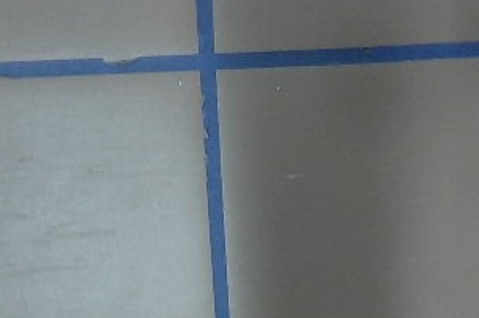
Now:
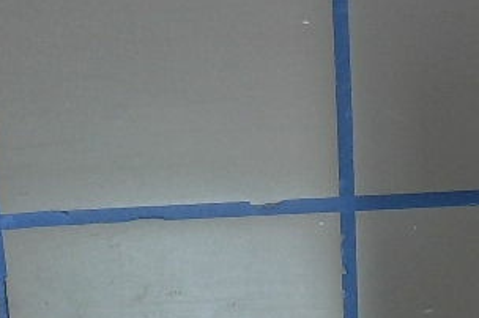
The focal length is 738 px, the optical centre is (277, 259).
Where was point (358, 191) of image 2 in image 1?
[218, 48]
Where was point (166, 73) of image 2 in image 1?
out of view
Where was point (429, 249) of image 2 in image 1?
[292, 111]
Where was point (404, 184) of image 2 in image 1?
[266, 42]
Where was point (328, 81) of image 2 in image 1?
out of view
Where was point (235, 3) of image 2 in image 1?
out of view
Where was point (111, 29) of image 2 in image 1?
out of view
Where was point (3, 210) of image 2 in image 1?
out of view
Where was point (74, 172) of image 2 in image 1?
out of view
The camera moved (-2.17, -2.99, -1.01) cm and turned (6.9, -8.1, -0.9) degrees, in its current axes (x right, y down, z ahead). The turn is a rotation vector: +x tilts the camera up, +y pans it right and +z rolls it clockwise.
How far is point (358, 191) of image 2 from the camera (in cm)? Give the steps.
Match in image 1: (218, 48)
Lens distortion: small
Without the rotation = (218, 48) rotated by (-6.9, 8.1, 0.9) degrees = (325, 142)
Parallax in y = 142 - 191 = -49 px
Pixels from centre = 142 - 259 = -117 px
Depth = (focal length × move down - pixels from centre × move ahead) / parallax = (738 × (-2.99) - (-117) × (-1.01)) / (-49) = (-2206.62 - 118.17) / (-49) = -2324.79 / (-49) = 47.4 cm
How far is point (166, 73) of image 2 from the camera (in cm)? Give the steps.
Match in image 1: out of view, so can't triangulate
Depth ≈ 47.4 cm
